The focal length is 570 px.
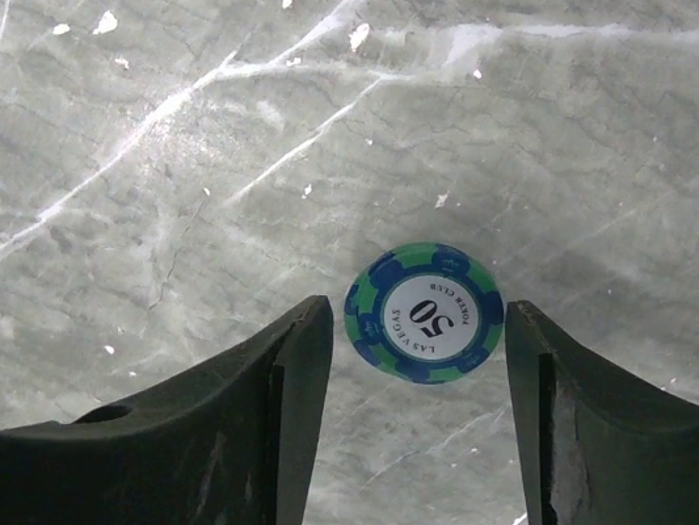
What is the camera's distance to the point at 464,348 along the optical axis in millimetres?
160

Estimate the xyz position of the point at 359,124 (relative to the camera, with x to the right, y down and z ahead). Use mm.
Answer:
(3, -38, 155)

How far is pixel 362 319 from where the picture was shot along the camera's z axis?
16.5cm

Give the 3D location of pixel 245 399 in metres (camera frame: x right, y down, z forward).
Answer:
(-0.015, 0.021, 0.091)

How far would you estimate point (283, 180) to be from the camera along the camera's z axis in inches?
6.54

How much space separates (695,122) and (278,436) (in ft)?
0.416

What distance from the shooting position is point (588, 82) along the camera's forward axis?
0.138m

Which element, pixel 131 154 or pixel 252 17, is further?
pixel 131 154

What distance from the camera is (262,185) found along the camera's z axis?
168 mm

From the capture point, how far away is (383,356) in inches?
6.59

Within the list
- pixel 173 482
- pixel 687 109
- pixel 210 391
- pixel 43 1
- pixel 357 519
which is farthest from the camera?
pixel 357 519

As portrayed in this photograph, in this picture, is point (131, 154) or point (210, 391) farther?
point (131, 154)

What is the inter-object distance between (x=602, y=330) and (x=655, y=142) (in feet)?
0.191

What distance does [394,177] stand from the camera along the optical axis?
0.522 ft

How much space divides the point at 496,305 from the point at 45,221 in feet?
0.452

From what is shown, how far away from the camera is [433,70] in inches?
5.73

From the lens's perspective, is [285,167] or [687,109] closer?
[687,109]

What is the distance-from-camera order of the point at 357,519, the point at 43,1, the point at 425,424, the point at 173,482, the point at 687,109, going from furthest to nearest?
the point at 357,519 > the point at 425,424 > the point at 43,1 > the point at 687,109 > the point at 173,482

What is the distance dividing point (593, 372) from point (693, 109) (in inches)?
3.54

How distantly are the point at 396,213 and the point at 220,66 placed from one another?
6.1cm

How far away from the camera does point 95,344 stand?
20.2 centimetres

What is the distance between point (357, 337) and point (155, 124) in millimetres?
83

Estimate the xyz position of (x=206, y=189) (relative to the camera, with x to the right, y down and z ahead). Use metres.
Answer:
(-0.041, -0.021, 0.172)
